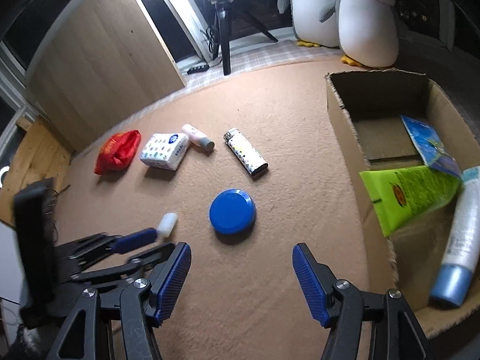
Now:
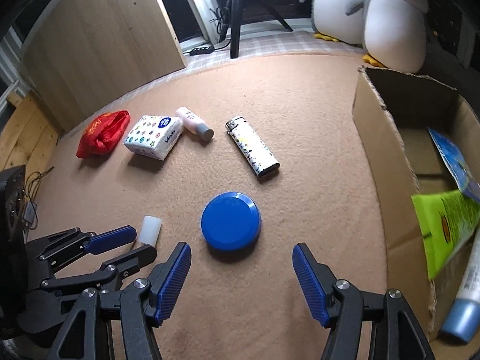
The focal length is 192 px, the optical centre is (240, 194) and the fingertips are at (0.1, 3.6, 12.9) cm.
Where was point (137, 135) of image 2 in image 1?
[151, 151]
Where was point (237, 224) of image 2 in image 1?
[237, 214]
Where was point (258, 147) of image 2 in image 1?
[250, 152]
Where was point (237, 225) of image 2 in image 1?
[237, 214]
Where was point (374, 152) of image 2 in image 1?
[344, 146]
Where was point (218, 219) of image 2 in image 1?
[222, 211]
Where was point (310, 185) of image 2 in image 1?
[293, 178]
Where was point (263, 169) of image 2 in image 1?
[254, 169]
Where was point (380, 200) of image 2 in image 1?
[353, 183]
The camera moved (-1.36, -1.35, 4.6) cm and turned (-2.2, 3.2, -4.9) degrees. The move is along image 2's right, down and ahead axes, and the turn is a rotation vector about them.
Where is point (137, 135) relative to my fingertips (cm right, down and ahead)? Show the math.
Match in image 1: (151, 151)
Lens distortion: too large to triangulate
Depth ~ 21.8 cm
Right of the camera ~ -13.5 cm
Down from the camera ~ -7.7 cm
From the fingertips = (right, down, depth) - fingertips = (-13.5, -7.7, 21.8) - (0.1, 3.6, 12.9) = (-13.6, -11.3, 8.9) cm
Between the fingers? no
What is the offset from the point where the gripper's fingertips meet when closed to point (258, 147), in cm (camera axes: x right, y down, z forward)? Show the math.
Match in image 1: (250, 152)
Lens distortion: small
Without the rotation = (250, 152) rotated by (2.2, -3.2, 4.9) degrees = (243, 145)
Parallax in x = 243 - 258 = -15 px
Pixels from centre = 243 - 240 = 3 px
Depth = (focal length * move right - pixels from centre * move ahead) / parallax = (192 * (-1.36) - 3 * 4.6) / (-15) = (-261.12 - 13.8) / (-15) = -274.92 / (-15) = 18.3 cm
Right of the camera = (x - centre x) * depth / focal length = (258 - 240) * 18.3 / 192 = 1.7 cm
Down from the camera = (y - centre y) * depth / focal length = (147 - 194) * 18.3 / 192 = -4.5 cm
From the fingertips = (right, down, depth) - fingertips = (1.7, -4.5, 18.3) - (0.1, 3.6, 12.9) = (1.6, -8.1, 5.4) cm
Between the fingers? no
